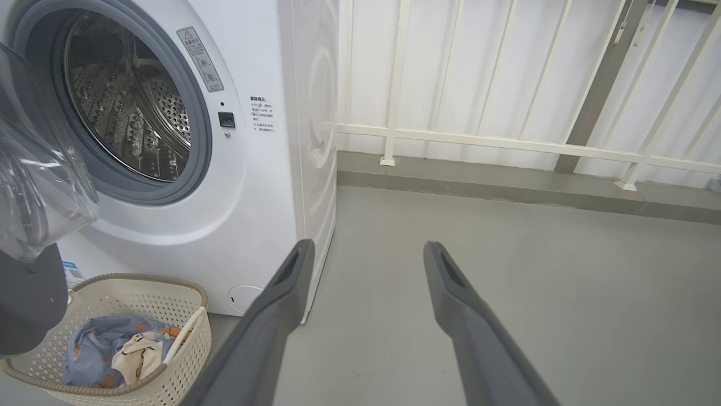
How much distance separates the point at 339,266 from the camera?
76.8 cm

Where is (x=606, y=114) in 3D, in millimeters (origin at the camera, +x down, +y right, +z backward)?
(-351, 1001, -1086)

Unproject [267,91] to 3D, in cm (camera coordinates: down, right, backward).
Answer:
(-13.8, -11.3, -34.8)

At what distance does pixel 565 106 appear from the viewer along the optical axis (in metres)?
1.081

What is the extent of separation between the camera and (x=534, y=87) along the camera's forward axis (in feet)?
3.419

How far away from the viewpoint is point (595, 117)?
42.88 inches

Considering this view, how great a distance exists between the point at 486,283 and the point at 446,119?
0.689 metres

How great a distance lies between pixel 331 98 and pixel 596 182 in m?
1.217

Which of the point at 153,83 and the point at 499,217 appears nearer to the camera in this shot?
the point at 153,83

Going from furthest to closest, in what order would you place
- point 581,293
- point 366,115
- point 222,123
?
point 366,115 → point 581,293 → point 222,123

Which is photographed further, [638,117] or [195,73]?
[638,117]

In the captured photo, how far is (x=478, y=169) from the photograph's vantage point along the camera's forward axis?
1.269m

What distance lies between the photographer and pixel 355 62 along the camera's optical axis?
1.067 m

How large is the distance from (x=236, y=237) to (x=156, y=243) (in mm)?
166

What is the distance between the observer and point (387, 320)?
0.626m

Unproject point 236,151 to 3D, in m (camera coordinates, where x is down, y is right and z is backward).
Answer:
(-0.074, -0.179, -0.412)

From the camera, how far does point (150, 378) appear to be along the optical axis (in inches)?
14.71

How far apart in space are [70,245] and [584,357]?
3.503ft

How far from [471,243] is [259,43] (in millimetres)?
802

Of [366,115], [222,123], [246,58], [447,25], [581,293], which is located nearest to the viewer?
[246,58]

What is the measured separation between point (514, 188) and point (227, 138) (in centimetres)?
109.6

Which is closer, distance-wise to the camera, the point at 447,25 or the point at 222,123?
the point at 222,123

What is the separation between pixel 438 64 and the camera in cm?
105.1
